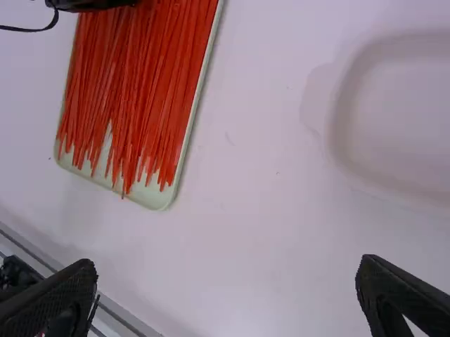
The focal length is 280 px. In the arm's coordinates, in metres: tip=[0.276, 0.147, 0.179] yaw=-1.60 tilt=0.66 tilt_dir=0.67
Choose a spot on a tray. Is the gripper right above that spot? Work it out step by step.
Tray: at (151, 199)
Where the gripper would land: (321, 210)
Offset right in the image ≈ -0.226 m
Offset up in the image ≈ 0.009 m
Image right, in the arm's axes = (cos(yaw), sin(yaw)) = (cos(-1.60), sin(-1.60)) = (-0.029, -1.000)
Image up, in the arm's axes = (-sin(yaw), cos(yaw)) = (1.000, -0.029)
Move = offset right × image right + offset up × image up = -0.226 × (-0.029, -1.000) + 0.009 × (1.000, -0.029) = (0.016, 0.226) m
Goal = tip + move = (0.276, 0.147) + (0.016, 0.226) = (0.292, 0.373) m
Length of the move = √(0.016² + 0.226²) = 0.227 m
Lined up (within 0.02 m)? 0.227 ≥ 0.02, so no
